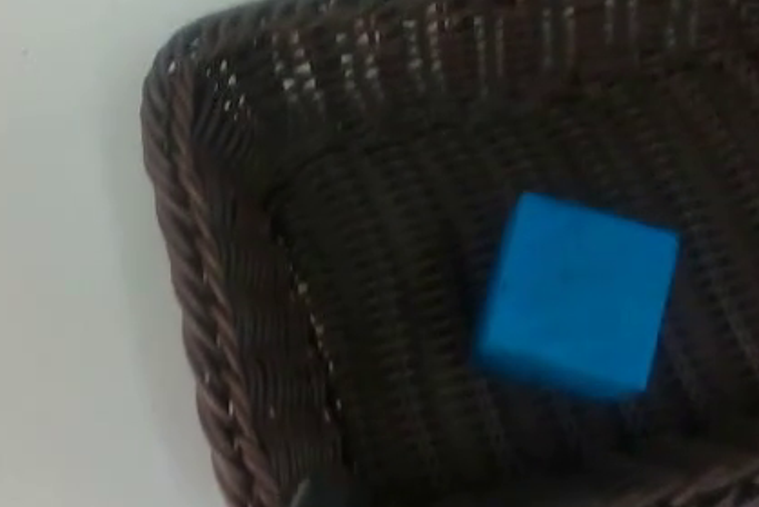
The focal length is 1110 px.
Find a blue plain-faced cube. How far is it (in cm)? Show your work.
Pixel: (576, 304)
Edges: (555, 386), (599, 211)
Size in pixels = sqrt((599 - 555)^2 + (386 - 211)^2) = 180 px
Real size ≈ 5.5 cm
Depth = focal length * real size / size in pixels = 1110 * 5.5 / 180 = 33.9 cm
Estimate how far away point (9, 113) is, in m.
0.420
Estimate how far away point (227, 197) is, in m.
0.358
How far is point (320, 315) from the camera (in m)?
0.379
